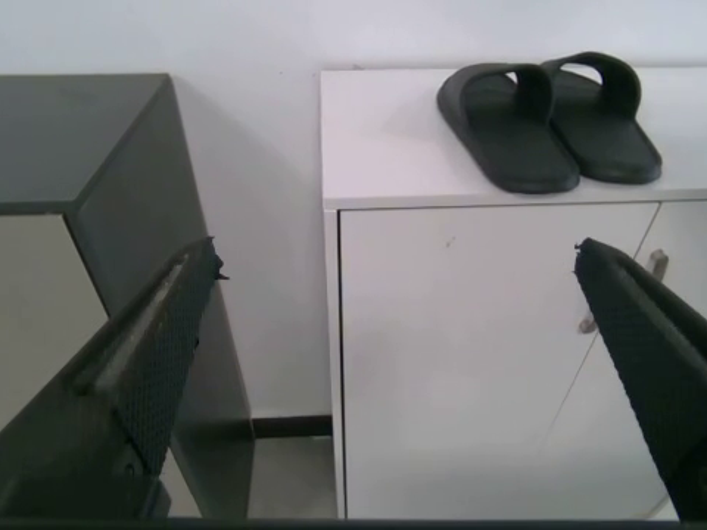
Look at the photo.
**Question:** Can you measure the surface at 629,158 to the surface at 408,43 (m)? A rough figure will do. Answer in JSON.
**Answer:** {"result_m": 0.25}

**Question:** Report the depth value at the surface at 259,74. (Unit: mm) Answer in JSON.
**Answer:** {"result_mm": 486}

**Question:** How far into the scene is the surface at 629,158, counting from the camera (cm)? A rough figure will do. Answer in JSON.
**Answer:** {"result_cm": 32}

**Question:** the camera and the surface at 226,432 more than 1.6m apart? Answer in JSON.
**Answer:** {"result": false}

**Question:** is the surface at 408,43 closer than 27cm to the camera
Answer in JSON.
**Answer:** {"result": false}

